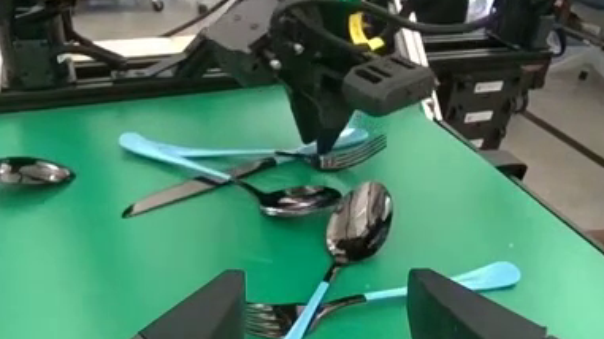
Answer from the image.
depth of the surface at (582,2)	291 cm
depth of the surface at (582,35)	316 cm
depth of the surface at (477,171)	44 cm
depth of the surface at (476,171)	44 cm
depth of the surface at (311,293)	31 cm
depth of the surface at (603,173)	214 cm
